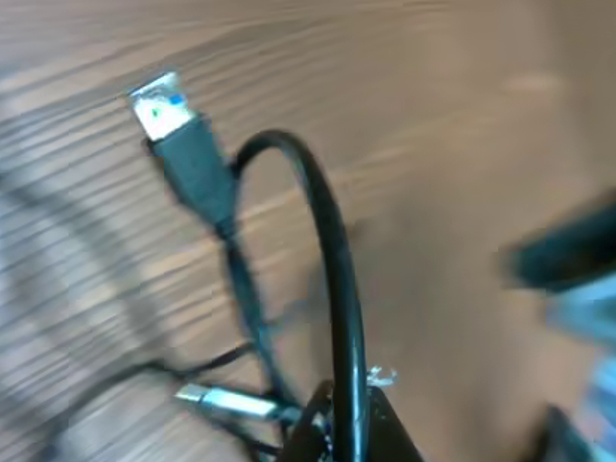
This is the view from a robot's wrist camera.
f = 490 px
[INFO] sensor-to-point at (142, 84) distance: 11.6 inches
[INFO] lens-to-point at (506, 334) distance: 19.8 inches
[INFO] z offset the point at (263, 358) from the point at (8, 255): 3.0 inches
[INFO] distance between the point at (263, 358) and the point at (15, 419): 5.3 inches
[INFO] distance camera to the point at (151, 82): 11.8 inches
